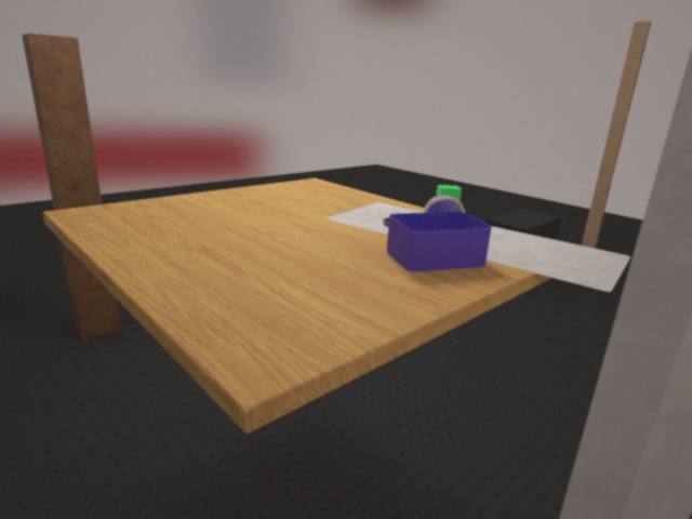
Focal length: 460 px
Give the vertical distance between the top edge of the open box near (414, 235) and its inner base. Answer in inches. 3 inches
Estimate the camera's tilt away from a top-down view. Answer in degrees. 69°
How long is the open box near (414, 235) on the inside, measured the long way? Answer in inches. 6 inches
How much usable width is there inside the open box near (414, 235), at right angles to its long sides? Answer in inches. 4 inches
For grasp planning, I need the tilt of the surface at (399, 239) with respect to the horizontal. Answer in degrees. 90°
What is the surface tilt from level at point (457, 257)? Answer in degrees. 90°
